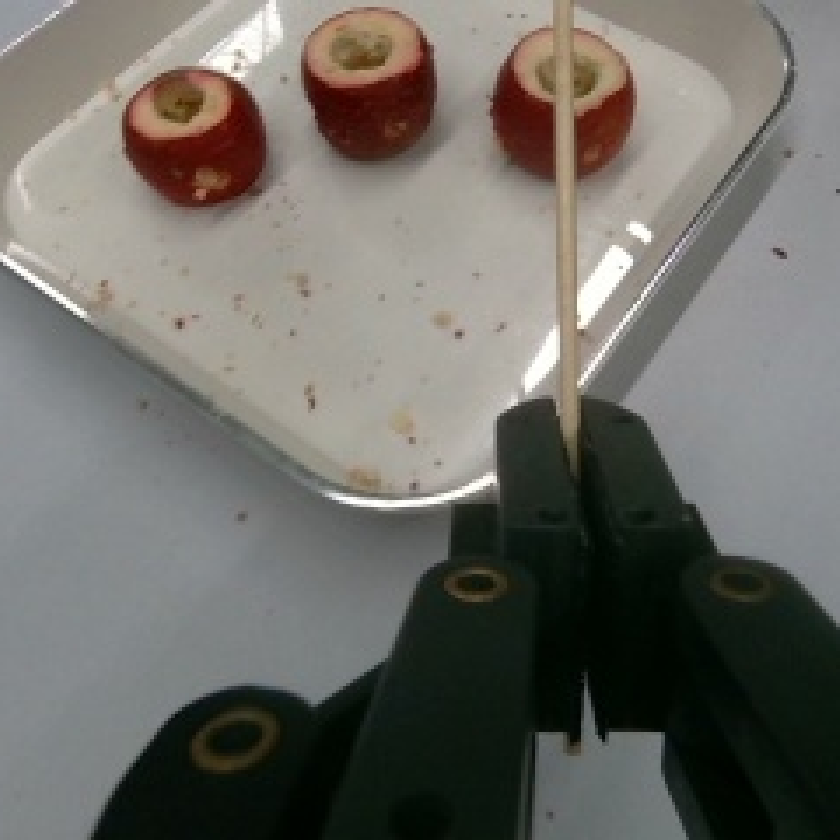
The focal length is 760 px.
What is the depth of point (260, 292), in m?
0.161
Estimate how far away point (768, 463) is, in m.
0.148
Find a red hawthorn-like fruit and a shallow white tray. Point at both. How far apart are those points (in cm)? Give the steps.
Red hawthorn-like fruit: at (194, 124), depth: about 15.5 cm
Shallow white tray: at (334, 306), depth: about 15.9 cm
Offset across the image: about 4.7 cm
Depth offset = 15.9 - 15.5 = 0.4 cm
Straight-line distance = sqrt(offset across the image^2 + depth offset^2) = sqrt(4.7^2 + 0.4^2) = 4.7 cm
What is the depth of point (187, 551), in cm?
14.1
